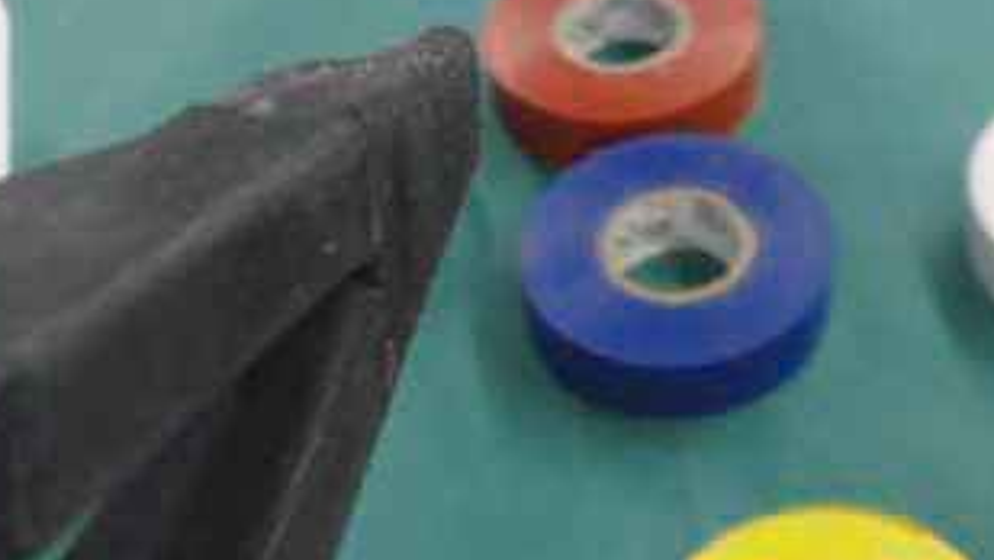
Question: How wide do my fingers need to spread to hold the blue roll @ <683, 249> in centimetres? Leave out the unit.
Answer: 7.2

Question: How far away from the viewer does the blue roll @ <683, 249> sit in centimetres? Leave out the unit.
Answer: 50.9

